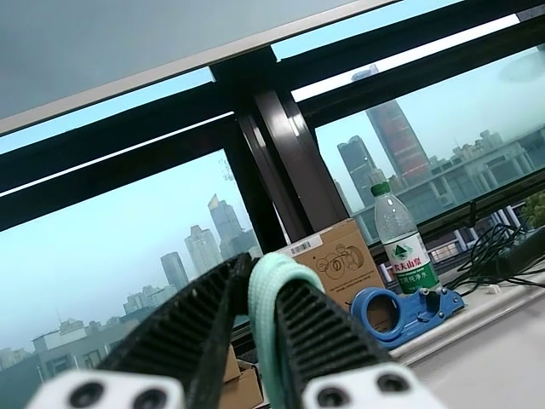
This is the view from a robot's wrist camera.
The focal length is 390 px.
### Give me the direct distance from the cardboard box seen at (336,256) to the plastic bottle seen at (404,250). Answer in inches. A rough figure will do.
~3 in

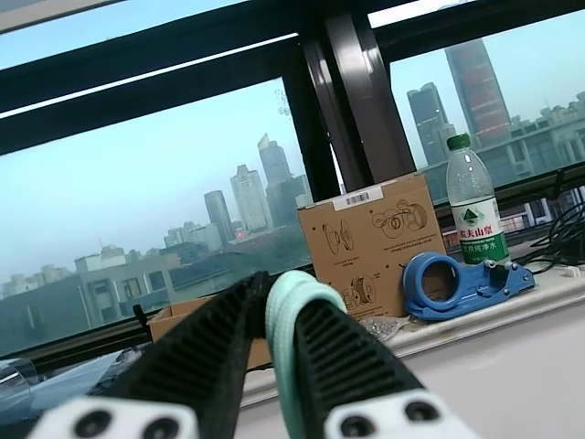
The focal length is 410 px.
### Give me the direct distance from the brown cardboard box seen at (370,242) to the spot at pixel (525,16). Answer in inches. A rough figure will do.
~18 in

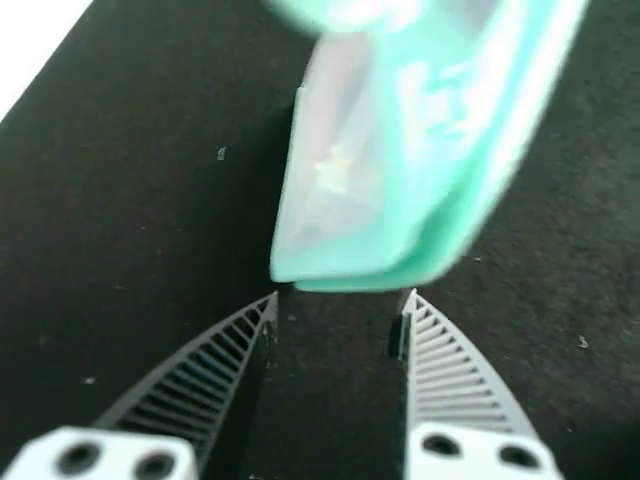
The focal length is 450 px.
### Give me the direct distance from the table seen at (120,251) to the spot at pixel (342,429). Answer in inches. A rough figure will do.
~7 in

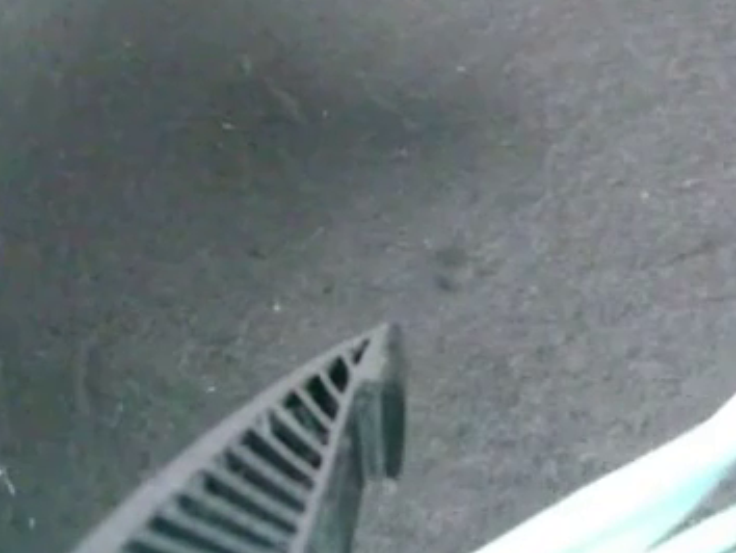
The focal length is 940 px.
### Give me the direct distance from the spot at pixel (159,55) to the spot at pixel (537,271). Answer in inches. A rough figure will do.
~4 in

